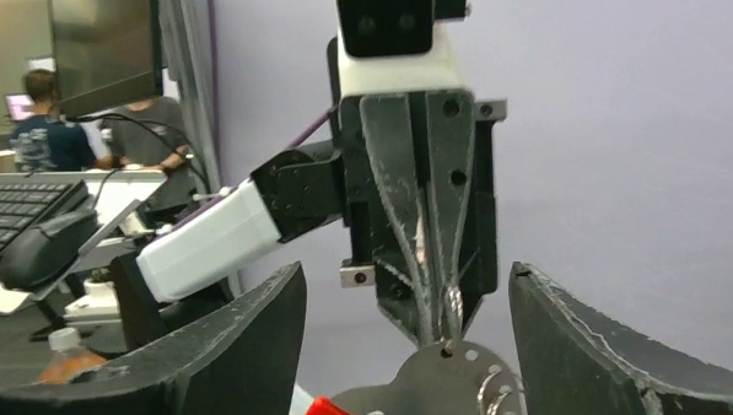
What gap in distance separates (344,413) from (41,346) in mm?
3531

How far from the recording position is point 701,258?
0.645m

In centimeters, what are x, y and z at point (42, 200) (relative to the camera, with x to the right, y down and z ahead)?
(-34.5, -0.7, 59.6)

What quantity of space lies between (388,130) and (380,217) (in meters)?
0.041

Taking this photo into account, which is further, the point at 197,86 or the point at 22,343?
the point at 22,343

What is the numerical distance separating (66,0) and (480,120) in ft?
2.181

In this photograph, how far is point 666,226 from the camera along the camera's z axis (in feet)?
2.116

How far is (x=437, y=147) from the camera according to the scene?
0.742 ft

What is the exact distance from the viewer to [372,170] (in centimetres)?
24.6

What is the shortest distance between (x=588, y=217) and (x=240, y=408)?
64.5 centimetres

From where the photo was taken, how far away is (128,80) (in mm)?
590

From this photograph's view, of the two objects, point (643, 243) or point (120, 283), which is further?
point (643, 243)

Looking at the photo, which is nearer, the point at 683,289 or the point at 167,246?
the point at 167,246

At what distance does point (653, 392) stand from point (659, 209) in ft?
2.205

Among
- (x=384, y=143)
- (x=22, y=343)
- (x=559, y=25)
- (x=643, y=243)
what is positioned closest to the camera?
(x=384, y=143)

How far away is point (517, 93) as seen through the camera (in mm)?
644

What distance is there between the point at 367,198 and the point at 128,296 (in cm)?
33.3

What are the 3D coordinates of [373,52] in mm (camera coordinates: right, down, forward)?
(4, -72, 246)

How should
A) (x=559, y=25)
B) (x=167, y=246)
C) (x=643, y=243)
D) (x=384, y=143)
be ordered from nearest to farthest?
(x=384, y=143)
(x=167, y=246)
(x=559, y=25)
(x=643, y=243)

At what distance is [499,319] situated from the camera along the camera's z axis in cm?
72.3

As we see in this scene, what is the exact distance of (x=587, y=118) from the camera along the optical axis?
0.634 m

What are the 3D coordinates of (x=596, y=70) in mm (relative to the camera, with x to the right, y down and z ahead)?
(278, -166, 619)

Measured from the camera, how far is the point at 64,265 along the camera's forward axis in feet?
1.672
